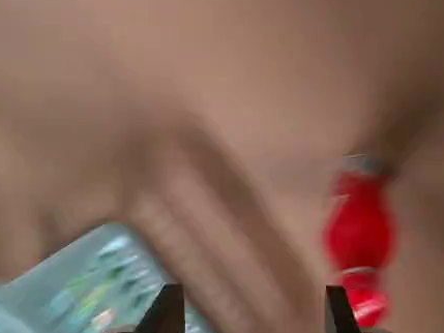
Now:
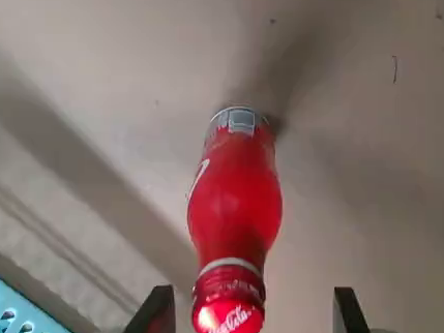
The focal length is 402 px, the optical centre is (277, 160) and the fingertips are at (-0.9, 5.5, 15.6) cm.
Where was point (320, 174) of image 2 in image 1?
[428, 218]
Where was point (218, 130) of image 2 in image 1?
[349, 173]
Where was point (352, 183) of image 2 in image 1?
out of view
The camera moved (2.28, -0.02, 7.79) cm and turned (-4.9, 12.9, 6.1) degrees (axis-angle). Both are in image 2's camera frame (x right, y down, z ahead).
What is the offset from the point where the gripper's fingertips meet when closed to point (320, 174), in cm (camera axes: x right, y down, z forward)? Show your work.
In image 1: (428, 218)
Lens distortion: small
Corrected for the turn = (428, 218) rotated by (4.9, -12.9, -6.1) degrees = (334, 170)
Shift in x = 334 − 320 = 14 px
Pixels from centre = 334 − 277 = 57 px
Depth = (focal length × move right − pixels from centre × move ahead) / shift = (402 × 2.28 − 57 × 7.79) / 14 = (916.56 − 444.03) / 14 = 472.53 / 14 = 33.8 cm
Right of the camera = (x − centre x) × depth / focal length = (320 − 277) × 33.8 / 402 = 3.6 cm
Down from the camera = (y − centre y) × depth / focal length = (174 − 160) × 33.8 / 402 = 1.2 cm
From the fingertips = (right, down, depth) − fingertips = (3.6, 1.2, 33.8) − (-0.9, 5.5, 15.6) = (4.5, -4.3, 18.2) cm
Would closing now pinch that exact spot? no
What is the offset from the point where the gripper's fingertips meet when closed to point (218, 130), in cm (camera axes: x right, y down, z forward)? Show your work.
In image 1: (349, 173)
Lens distortion: small
Corrected for the turn = (349, 173) rotated by (4.9, -12.9, -6.1) degrees = (257, 136)
Shift in x = 257 − 218 = 39 px
Pixels from centre = 257 − 277 = -20 px
Depth = (focal length × move right − pixels from centre × move ahead) / shift = (402 × 2.28 − (-20) × 7.79) / 39 = (916.56 − (-155.8)) / 39 = 1072.36 / 39 = 27.5 cm
Right of the camera = (x − centre x) × depth / focal length = (218 − 277) × 27.5 / 402 = -4.0 cm
Down from the camera = (y − centre y) × depth / focal length = (130 − 160) × 27.5 / 402 = -2.1 cm
From the fingertips = (right, down, depth) − fingertips = (-4.0, -2.1, 27.5) − (-0.9, 5.5, 15.6) = (-3.1, -7.6, 11.9) cm
Would closing now pinch that exact spot? no
